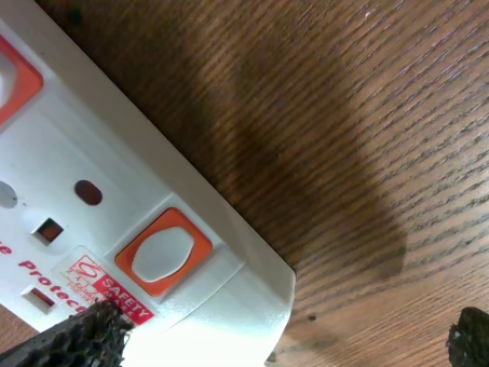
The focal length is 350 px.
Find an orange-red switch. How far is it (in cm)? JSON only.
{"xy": [161, 256], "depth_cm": 9.0}
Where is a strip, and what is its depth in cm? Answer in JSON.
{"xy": [100, 205], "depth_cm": 8.5}
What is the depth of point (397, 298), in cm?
12.0
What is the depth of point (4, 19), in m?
0.075
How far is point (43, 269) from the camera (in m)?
0.093
